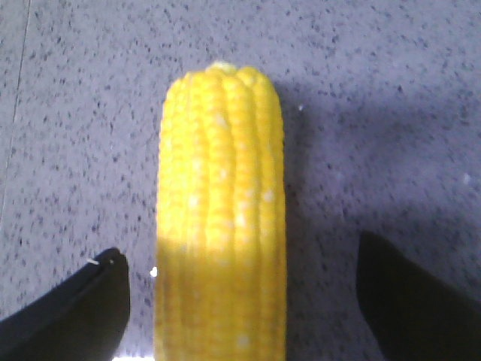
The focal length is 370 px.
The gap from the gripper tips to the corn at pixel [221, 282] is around 12 mm.
